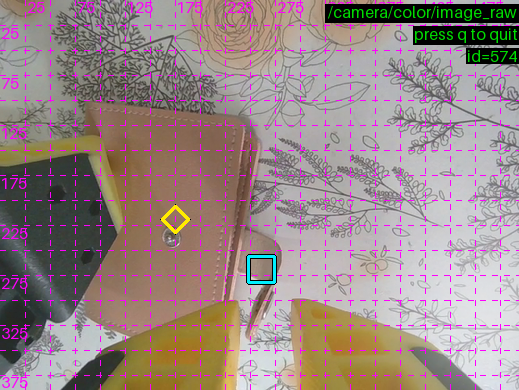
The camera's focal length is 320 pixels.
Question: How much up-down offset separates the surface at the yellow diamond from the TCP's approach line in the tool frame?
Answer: up 0.007 m

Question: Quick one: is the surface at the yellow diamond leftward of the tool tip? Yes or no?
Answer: yes

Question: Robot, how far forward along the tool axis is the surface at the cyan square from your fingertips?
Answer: roughly 0.044 m

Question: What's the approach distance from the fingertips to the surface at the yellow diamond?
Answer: roughly 0.045 m

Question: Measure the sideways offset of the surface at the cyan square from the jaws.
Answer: left 0.001 m

